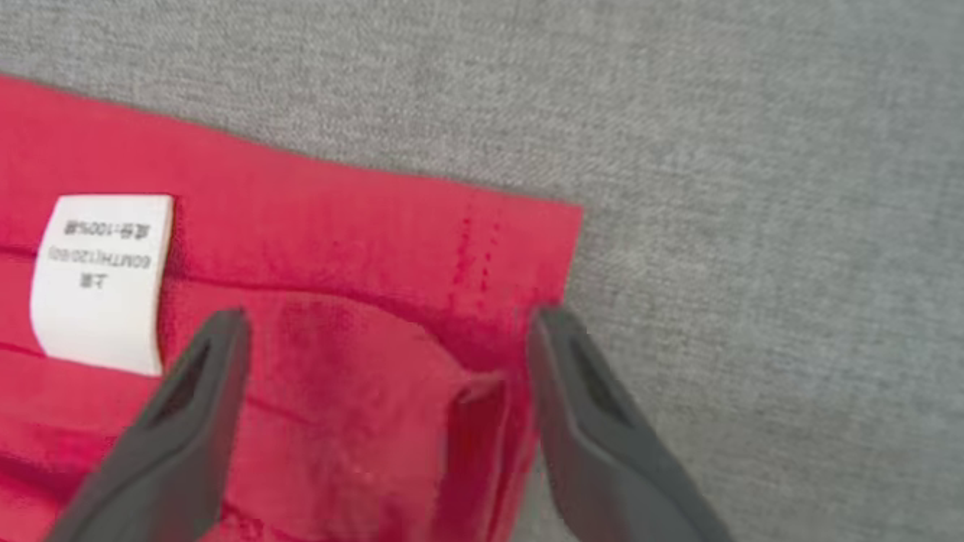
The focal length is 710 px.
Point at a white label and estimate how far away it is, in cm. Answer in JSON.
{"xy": [103, 279], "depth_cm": 12.1}
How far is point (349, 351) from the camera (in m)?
0.116
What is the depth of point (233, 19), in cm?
12.3
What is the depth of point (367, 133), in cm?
11.8
